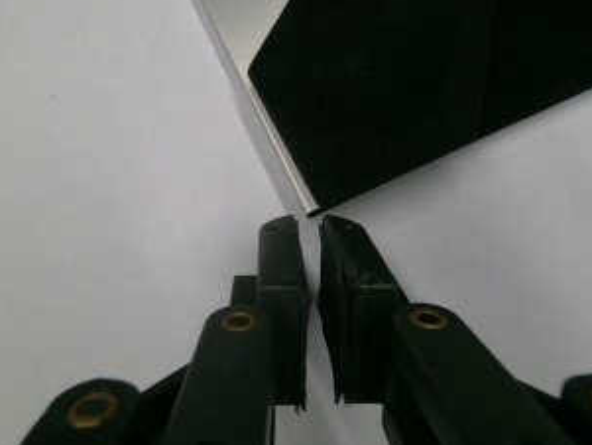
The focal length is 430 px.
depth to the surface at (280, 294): 8 centimetres
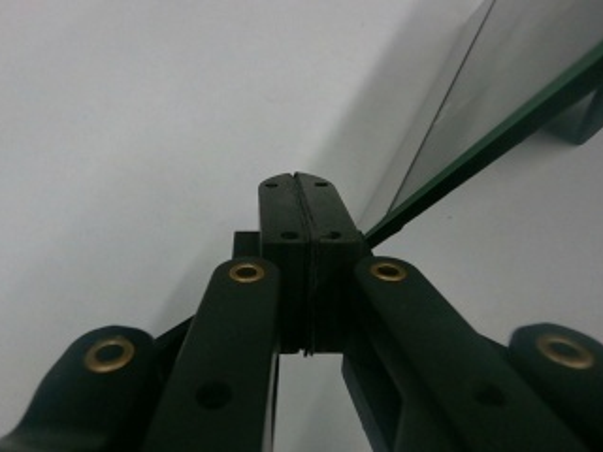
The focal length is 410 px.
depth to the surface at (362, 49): 20 centimetres
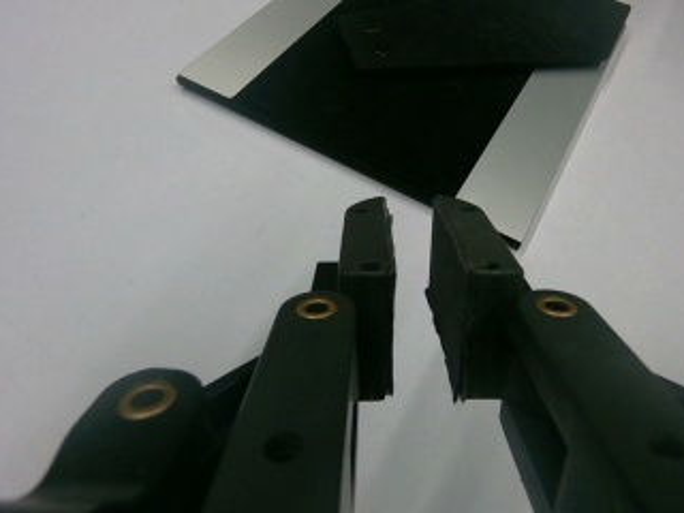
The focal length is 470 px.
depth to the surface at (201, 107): 20 centimetres
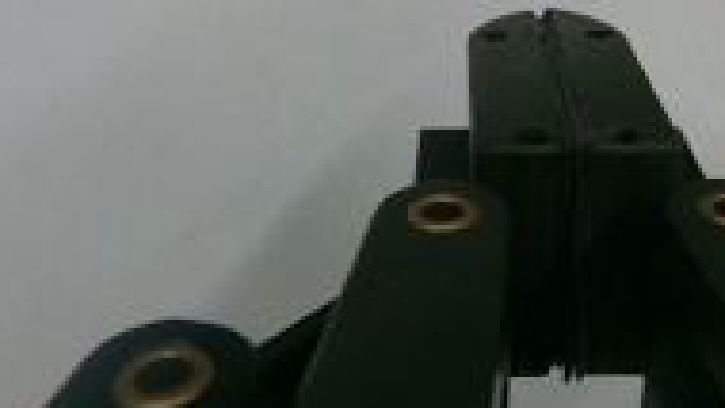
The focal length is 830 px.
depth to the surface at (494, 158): 8 centimetres
